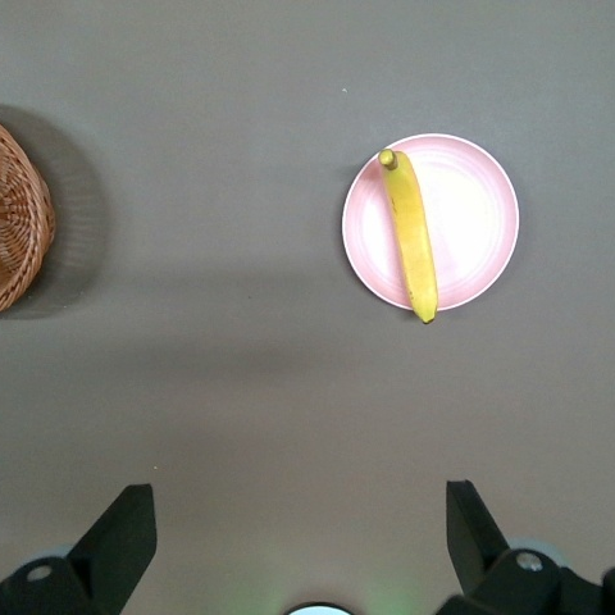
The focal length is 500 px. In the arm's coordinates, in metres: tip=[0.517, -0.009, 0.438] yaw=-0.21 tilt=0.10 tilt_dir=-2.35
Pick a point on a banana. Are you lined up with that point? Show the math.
Banana: at (397, 169)
Where the gripper would land: (339, 287)
Gap right in the picture ≈ 0.061 m
Gap up in the picture ≈ 0.130 m
Picture right, in the arm's axes = (cos(yaw), sin(yaw)) = (cos(-0.21), sin(-0.21)) = (0.978, -0.208)
Picture up, in the arm's axes = (-sin(yaw), cos(yaw)) = (0.208, 0.978)
Move = gap right × picture right + gap up × picture up = 0.061 × (0.978, -0.208) + 0.130 × (0.208, 0.978) = (0.087, 0.114) m
Goal = tip + move = (0.517, -0.009) + (0.087, 0.114) = (0.604, 0.105) m
Distance to move = √(0.087² + 0.114²) = 0.143 m
Lined up (within 0.02 m)? 0.143 ≥ 0.02, so no
